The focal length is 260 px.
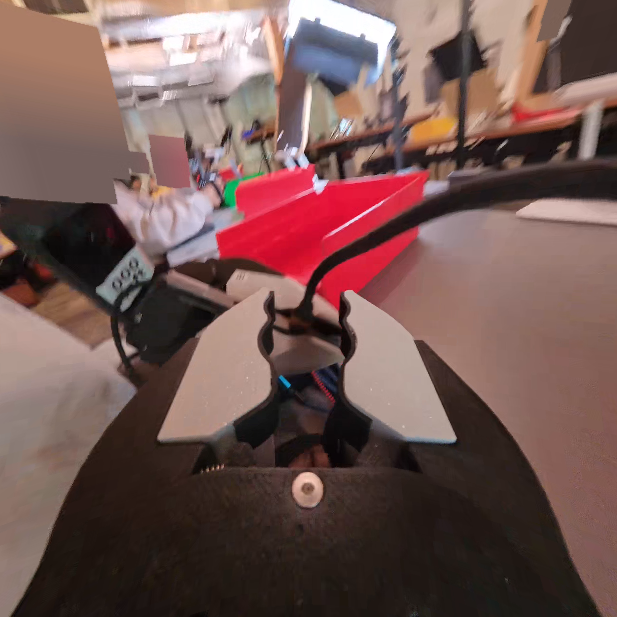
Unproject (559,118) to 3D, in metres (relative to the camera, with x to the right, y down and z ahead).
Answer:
(1.206, -0.911, 1.271)

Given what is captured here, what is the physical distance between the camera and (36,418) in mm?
158

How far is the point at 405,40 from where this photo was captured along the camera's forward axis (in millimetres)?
4443

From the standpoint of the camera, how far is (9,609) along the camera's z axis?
0.105 m

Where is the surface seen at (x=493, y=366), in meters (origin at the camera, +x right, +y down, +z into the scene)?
(0.152, 0.048, 0.216)

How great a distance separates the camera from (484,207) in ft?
1.693

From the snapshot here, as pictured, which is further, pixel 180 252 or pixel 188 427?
pixel 180 252

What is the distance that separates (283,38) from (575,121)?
5.206 metres

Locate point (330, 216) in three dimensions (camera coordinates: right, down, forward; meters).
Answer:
(0.048, -0.198, 0.567)

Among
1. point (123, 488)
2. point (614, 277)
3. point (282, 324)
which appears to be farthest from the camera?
point (614, 277)

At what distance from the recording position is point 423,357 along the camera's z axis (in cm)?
8.6

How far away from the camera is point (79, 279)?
5.51 inches

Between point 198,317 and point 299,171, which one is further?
point 299,171

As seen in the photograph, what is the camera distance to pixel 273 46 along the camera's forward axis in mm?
4380

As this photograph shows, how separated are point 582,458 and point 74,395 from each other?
1.073 feet

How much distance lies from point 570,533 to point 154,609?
0.618 feet

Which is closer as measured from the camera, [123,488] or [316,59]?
[123,488]

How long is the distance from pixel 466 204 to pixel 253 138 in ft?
16.023

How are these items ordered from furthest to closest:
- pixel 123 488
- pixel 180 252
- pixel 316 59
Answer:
pixel 316 59 > pixel 180 252 > pixel 123 488

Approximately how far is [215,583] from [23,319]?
0.934ft

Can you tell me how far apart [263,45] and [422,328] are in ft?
21.840

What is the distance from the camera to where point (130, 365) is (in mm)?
247

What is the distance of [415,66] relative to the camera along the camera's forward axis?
4.483 m
